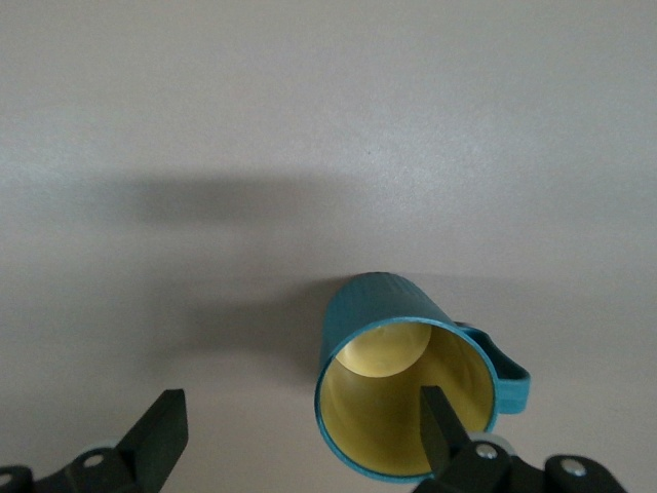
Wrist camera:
> the dark teal cup near 382,308 less than 7 cm from the end effector fingertips
Write 1 for yes and 0 for no.
1
